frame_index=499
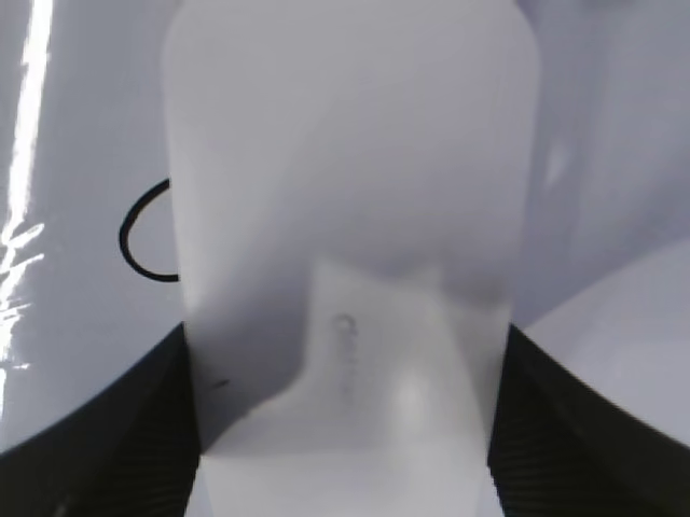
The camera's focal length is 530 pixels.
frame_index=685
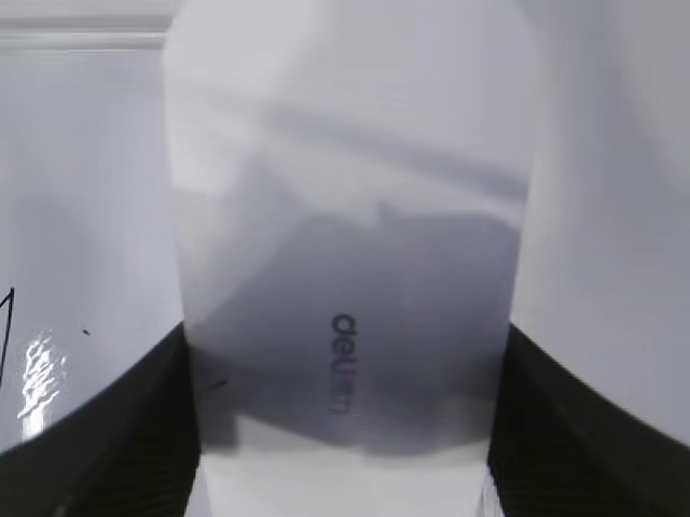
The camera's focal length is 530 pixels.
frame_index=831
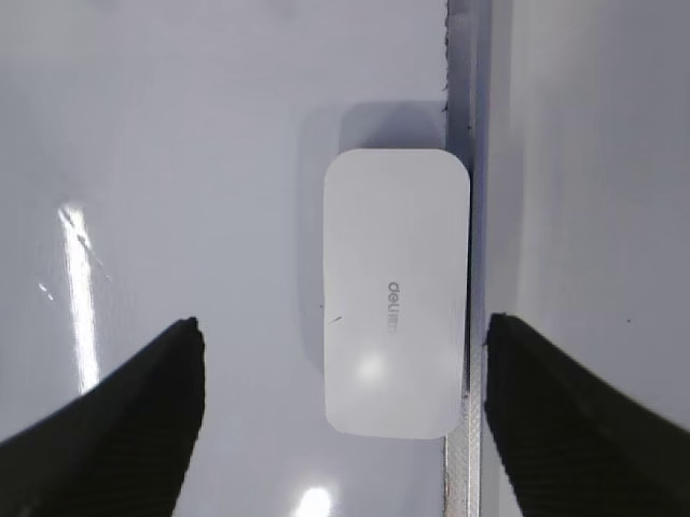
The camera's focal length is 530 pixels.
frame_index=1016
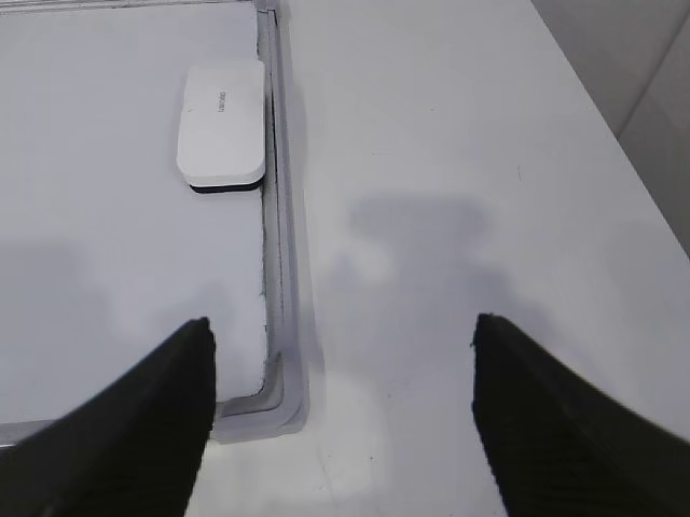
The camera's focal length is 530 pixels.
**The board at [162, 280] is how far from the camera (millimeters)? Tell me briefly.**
353 mm or so.

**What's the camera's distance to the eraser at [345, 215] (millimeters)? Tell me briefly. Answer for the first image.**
It's 92 mm away.

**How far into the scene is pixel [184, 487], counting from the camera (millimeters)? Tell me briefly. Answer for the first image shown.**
Estimated at 100 mm.

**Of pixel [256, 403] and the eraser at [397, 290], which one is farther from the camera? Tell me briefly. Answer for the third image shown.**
Looks like pixel [256, 403].

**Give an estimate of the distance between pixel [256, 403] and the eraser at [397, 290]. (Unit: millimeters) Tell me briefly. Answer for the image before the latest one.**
My estimate is 110 mm.

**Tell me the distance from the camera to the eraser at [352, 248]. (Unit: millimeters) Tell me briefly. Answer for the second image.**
The eraser at [352, 248] sits about 93 mm away.

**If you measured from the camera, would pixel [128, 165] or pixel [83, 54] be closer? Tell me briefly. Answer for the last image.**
Pixel [128, 165] is the nearer one.

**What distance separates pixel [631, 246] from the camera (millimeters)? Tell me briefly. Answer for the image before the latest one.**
The camera is 253 mm from pixel [631, 246].

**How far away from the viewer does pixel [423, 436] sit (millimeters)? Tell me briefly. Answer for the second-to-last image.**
Maybe 242 mm.

